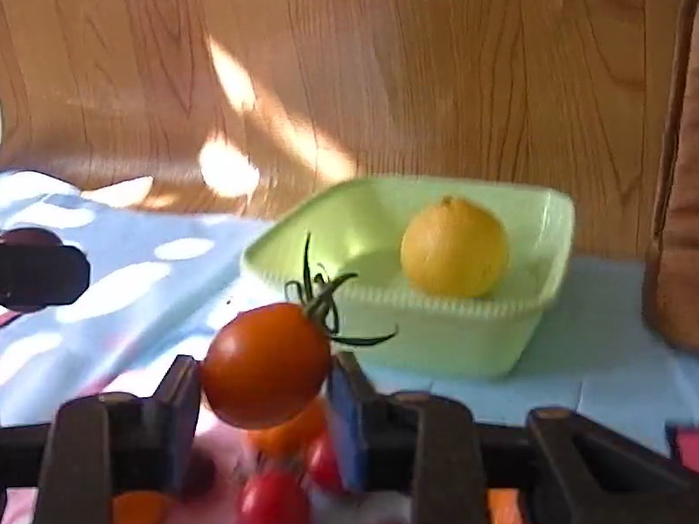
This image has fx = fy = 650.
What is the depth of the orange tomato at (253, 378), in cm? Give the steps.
Physical size: about 3.0 cm
Edges: (216, 416), (312, 320)
Apparent size = sqrt((312 - 216)^2 + (416 - 320)^2) = 136 px
Distance = focal length * physical size / apparent size = 650 * 3.0 / 136 = 14.3 cm
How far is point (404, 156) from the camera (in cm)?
52.1
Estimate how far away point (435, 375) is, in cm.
32.5
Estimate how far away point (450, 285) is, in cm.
36.7
